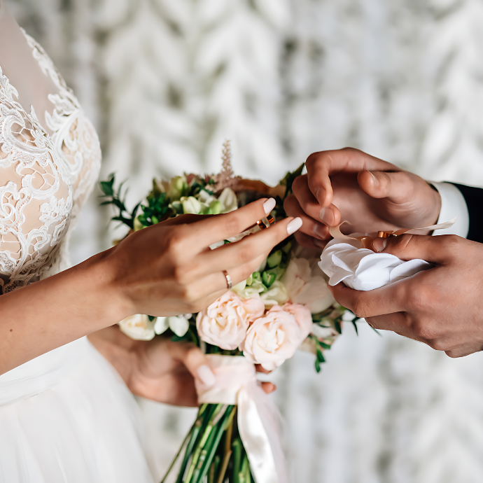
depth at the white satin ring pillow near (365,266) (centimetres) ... 37
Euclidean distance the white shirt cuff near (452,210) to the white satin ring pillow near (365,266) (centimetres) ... 17
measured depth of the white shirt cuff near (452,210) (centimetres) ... 49
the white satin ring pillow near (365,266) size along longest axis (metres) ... 0.08
